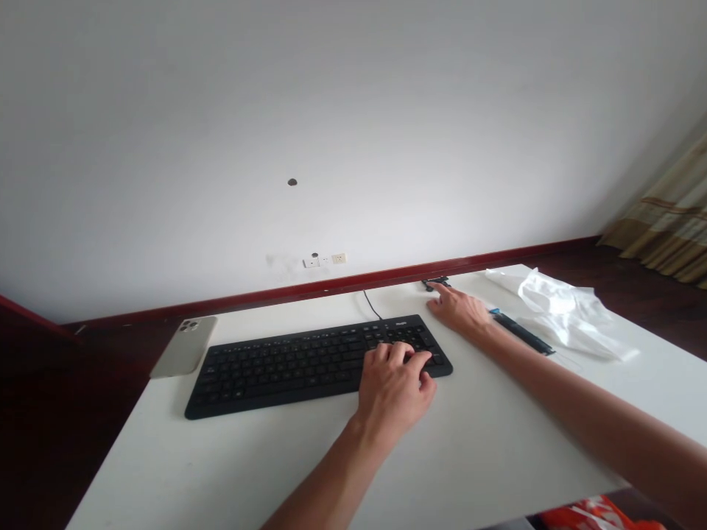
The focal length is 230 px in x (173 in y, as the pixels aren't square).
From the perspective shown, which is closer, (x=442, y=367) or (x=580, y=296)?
(x=442, y=367)

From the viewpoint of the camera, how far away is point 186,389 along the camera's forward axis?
15.26 inches

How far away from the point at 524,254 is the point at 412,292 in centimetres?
176.0

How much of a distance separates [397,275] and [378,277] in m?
0.170

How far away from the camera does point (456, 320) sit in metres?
0.449

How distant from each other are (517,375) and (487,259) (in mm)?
1791

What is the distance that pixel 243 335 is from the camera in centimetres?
47.0

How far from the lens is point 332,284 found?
5.491 ft

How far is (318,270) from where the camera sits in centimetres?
151.3

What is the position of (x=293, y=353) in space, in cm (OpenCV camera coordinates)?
(-11.0, 21.5, 41.7)

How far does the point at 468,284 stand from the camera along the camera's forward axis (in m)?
0.582

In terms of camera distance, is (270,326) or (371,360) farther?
(270,326)

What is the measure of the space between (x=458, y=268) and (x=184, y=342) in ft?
6.099

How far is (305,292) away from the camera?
1666 mm

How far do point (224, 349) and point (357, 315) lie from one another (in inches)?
10.85

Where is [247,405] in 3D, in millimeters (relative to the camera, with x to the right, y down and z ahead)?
(-164, 285, 347)

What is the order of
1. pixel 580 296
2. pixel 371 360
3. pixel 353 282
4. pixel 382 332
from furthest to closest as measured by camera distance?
pixel 353 282 → pixel 580 296 → pixel 382 332 → pixel 371 360

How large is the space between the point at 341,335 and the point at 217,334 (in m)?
0.275

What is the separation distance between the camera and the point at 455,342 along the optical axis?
1.380ft

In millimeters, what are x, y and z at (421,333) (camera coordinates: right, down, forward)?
(129, 173, 441)

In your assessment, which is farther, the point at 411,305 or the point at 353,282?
the point at 353,282

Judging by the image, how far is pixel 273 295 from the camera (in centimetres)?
159.3

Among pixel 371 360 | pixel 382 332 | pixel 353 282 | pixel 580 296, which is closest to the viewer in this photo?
pixel 371 360
